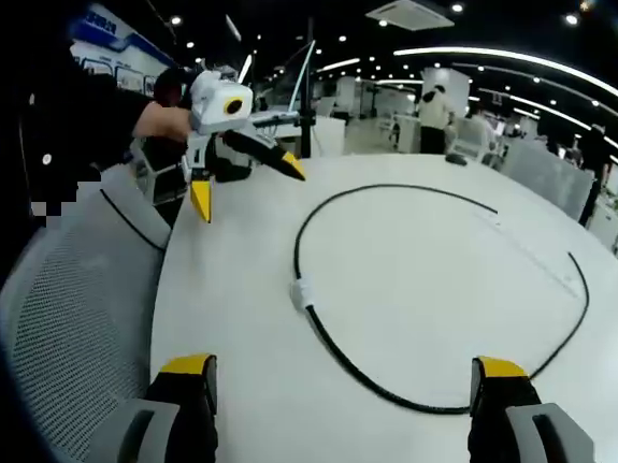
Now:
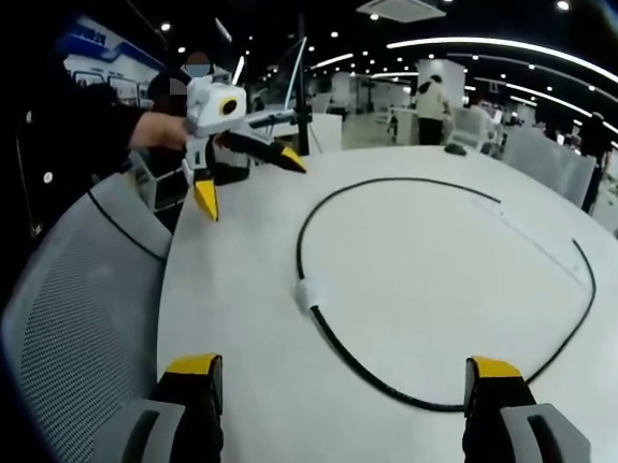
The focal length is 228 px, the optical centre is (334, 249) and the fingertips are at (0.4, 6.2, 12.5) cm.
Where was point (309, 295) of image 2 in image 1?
[305, 294]
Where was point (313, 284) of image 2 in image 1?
[309, 283]
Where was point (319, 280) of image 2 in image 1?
[315, 281]
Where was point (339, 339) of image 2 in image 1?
[333, 340]
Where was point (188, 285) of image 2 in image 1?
[184, 282]
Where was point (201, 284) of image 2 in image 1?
[196, 281]
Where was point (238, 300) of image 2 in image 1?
[233, 297]
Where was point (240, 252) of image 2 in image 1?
[237, 251]
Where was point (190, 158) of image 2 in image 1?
[190, 156]
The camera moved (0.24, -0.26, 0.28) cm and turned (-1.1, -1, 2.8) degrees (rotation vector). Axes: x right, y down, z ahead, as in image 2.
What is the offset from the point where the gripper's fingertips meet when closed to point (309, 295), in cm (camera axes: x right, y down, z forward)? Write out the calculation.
Match in image 1: (305, 294)
Lens distortion: small
With the camera's turn undone = (305, 294) rotated by (1.1, 1, -2.8) degrees = (311, 291)
Parallax in y = 291 - 295 = -4 px, too small to triangulate
Estimated depth ~ 22.1 cm
Right of the camera = (x - centre x) * depth / focal length = (309 - 334) * 22.1 / 228 = -2.4 cm
Down from the camera = (y - centre y) * depth / focal length = (295 - 249) * 22.1 / 228 = 4.5 cm
Offset = (right, down, depth) - fingertips = (-2.4, 4.5, 22.1) - (0.4, 6.2, 12.5) = (-2.8, -1.7, 9.6) cm
Between the fingers? no
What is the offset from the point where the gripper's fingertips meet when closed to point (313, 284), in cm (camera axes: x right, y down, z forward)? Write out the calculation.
Match in image 1: (309, 283)
Lens distortion: small
With the camera's turn undone = (309, 283) rotated by (1.1, 1, -2.8) degrees = (315, 280)
Parallax in y = 280 - 284 = -4 px, too small to triangulate
Estimated depth ~ 23.5 cm
Right of the camera = (x - centre x) * depth / focal length = (313 - 334) * 23.5 / 228 = -2.2 cm
Down from the camera = (y - centre y) * depth / focal length = (284 - 249) * 23.5 / 228 = 3.6 cm
Offset = (right, down, depth) - fingertips = (-2.2, 3.6, 23.5) - (0.4, 6.2, 12.5) = (-2.6, -2.6, 11.0) cm
Between the fingers? no
